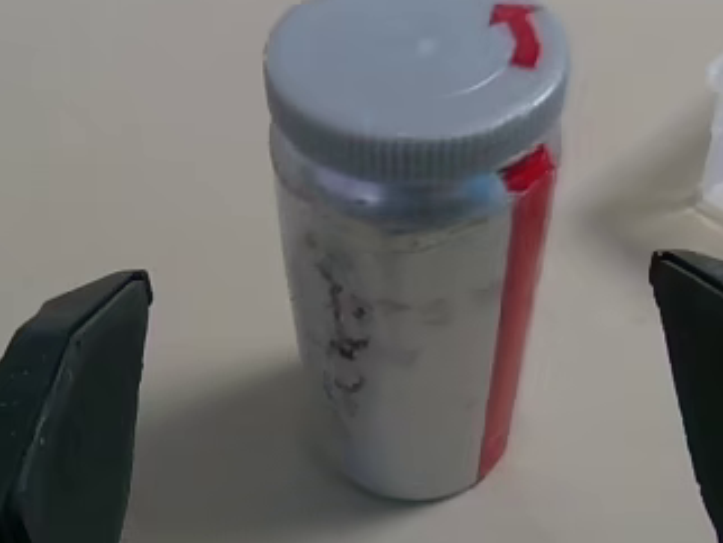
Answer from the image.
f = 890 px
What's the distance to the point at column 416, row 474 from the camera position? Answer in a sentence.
The point at column 416, row 474 lies at roughly 8.1 inches from the camera.
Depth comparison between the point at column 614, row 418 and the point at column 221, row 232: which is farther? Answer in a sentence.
In this photo, of the point at column 614, row 418 and the point at column 221, row 232, the more distant one is the point at column 221, row 232.
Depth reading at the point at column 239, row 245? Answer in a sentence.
Looking through the camera, the point at column 239, row 245 is about 10.9 inches away.
